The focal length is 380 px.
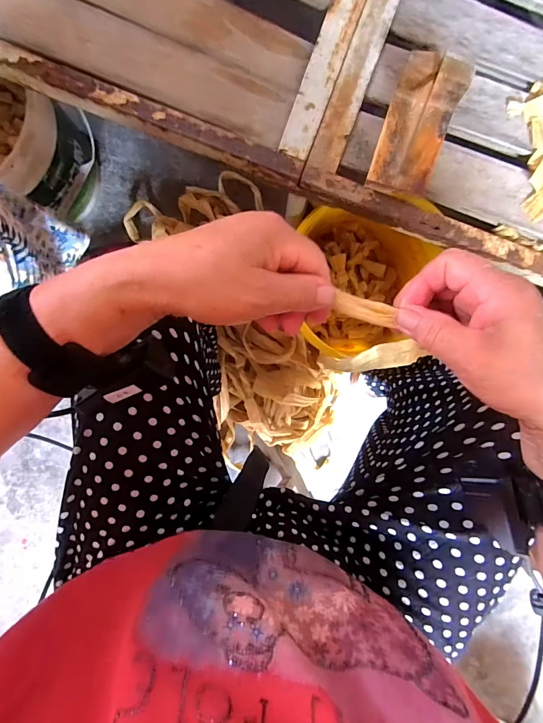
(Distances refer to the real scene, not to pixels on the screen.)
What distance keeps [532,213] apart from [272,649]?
0.462 meters

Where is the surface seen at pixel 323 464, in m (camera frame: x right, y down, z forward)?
(0.111, 0.220, 0.802)

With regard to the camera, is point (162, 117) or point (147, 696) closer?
point (147, 696)

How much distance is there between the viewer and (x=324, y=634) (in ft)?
0.762

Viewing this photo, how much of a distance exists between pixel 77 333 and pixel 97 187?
2.215 feet

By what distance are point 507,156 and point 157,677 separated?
0.527 meters

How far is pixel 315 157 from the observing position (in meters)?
0.406

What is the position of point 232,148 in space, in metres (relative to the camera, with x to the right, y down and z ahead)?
(-0.042, -0.225, 0.397)

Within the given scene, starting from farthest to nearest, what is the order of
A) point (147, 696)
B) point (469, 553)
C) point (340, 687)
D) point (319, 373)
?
point (319, 373)
point (469, 553)
point (340, 687)
point (147, 696)

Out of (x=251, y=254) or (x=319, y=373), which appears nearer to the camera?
(x=251, y=254)

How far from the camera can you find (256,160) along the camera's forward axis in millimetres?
400

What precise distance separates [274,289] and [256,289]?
0.035ft

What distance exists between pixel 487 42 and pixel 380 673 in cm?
55.5

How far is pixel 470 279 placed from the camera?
21.2cm

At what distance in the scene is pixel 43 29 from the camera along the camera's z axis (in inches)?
15.07

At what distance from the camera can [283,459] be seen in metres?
0.776

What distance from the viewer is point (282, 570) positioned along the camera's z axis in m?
0.285

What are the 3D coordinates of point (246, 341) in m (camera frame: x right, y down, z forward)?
(-0.044, -0.036, 0.669)

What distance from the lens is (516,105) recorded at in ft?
1.289

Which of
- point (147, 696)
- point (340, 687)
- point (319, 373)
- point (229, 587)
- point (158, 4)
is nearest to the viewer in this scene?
point (147, 696)

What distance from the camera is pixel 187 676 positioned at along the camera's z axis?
176 mm

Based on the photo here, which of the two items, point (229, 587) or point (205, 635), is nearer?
point (205, 635)

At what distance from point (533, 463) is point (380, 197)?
0.972 ft
